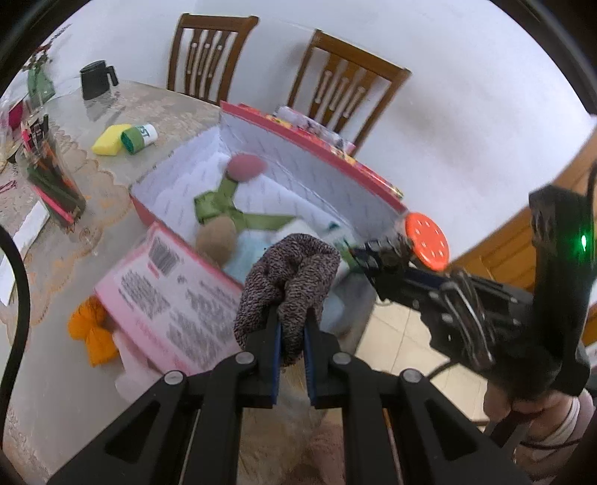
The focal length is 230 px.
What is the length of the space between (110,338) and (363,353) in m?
1.084

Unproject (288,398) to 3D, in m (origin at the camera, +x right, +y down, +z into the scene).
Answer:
(0.000, 0.145, 0.198)

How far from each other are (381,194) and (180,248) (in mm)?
214

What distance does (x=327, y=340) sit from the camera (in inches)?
3.59

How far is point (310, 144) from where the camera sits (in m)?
0.241

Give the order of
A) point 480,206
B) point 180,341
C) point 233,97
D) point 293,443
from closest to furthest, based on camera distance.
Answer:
point 180,341
point 293,443
point 480,206
point 233,97

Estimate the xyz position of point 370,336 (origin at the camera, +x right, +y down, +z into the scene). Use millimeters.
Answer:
(413, 414, 1056)

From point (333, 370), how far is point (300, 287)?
0.154ft

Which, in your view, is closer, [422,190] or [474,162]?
[474,162]

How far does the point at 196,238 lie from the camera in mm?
214

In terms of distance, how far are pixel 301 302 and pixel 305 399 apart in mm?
157

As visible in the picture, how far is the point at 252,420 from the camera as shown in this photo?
178 millimetres

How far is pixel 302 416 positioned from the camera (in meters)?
0.191

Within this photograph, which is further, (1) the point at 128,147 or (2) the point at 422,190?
(2) the point at 422,190

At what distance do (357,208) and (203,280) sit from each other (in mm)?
200

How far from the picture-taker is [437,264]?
79.8cm

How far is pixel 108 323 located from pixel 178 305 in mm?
101

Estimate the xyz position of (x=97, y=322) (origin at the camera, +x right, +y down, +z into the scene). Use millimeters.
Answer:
(-185, 66, 156)

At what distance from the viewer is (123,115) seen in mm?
327

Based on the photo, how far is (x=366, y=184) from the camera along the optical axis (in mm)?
240

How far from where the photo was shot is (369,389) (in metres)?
0.061

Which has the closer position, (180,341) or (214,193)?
(180,341)

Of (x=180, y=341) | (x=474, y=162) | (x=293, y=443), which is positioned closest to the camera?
(x=180, y=341)
